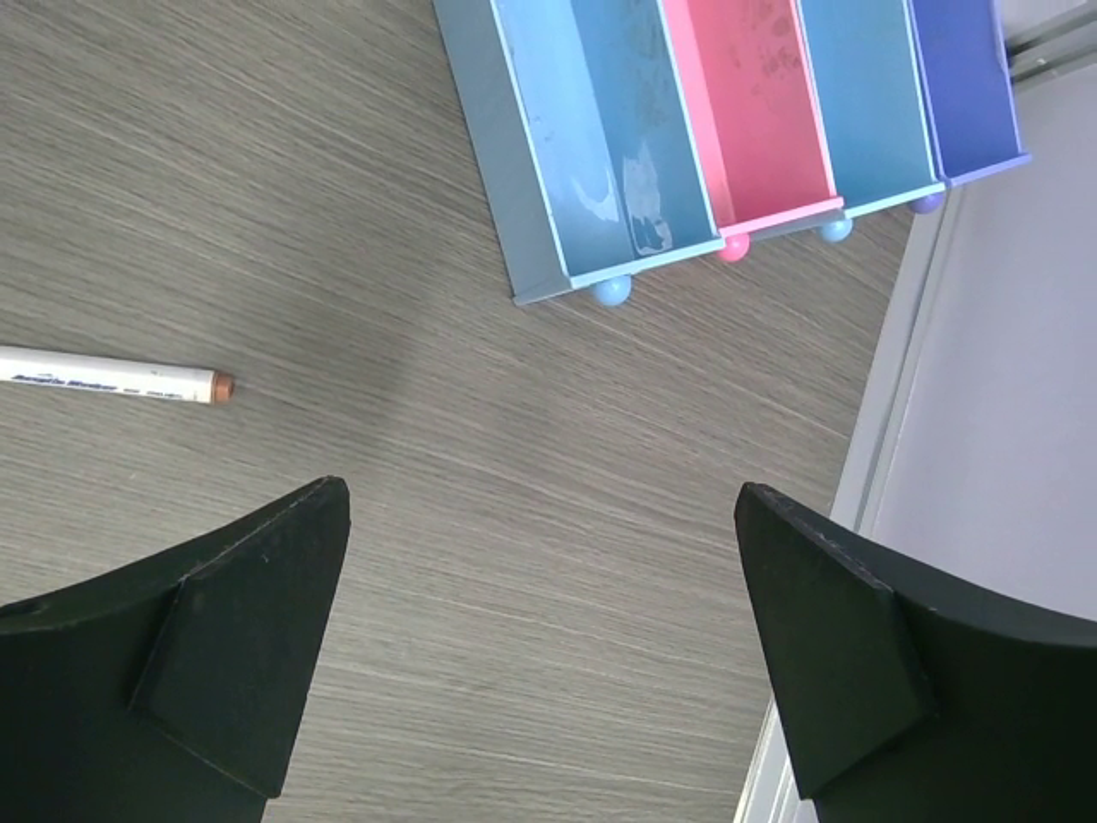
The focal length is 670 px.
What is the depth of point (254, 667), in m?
0.10
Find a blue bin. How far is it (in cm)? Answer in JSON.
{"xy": [569, 90], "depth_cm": 33.5}
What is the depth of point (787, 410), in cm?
40.5
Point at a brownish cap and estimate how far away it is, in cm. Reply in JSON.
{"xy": [223, 381], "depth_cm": 27.3}
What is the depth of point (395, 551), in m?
0.31
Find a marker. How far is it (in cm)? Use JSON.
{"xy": [31, 367], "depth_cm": 24.5}
